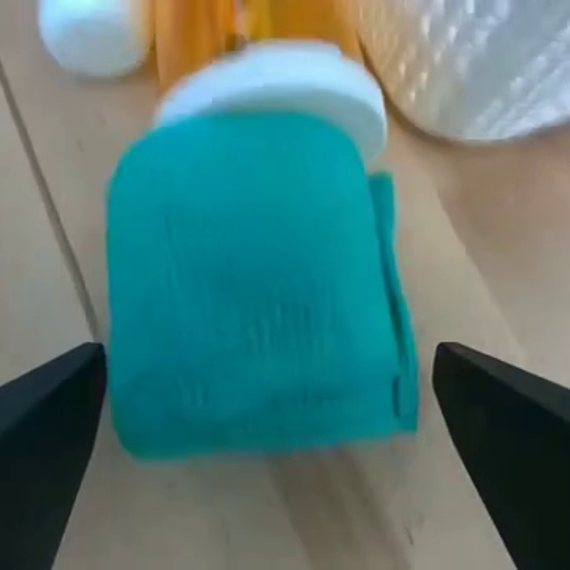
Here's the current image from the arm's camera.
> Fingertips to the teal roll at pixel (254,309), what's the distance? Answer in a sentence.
Measured at the fingertips, my distance to the teal roll at pixel (254,309) is 3.2 cm.
